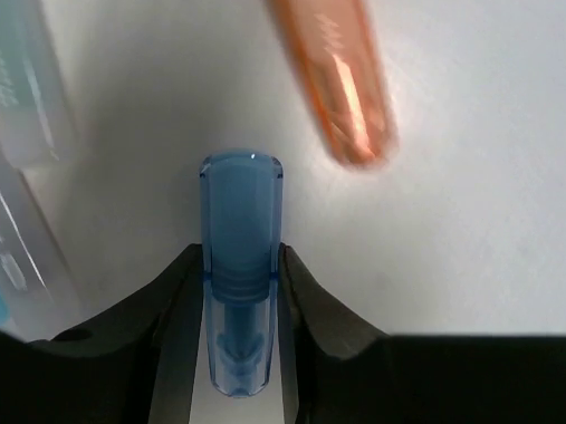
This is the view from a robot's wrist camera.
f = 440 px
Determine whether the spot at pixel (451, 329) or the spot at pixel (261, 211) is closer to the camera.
The nearer one is the spot at pixel (261, 211).
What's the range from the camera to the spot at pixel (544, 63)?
Close to 5.9 inches.
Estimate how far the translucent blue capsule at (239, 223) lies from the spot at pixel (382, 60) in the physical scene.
Around 2.8 inches.
